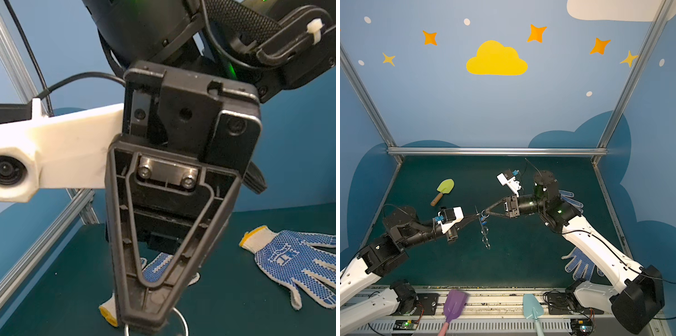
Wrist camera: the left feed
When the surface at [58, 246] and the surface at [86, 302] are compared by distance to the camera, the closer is the surface at [86, 302].
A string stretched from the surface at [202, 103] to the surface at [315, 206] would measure 0.631 m.
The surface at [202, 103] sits 0.141 m from the camera.
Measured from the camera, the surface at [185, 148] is 0.150 m away.
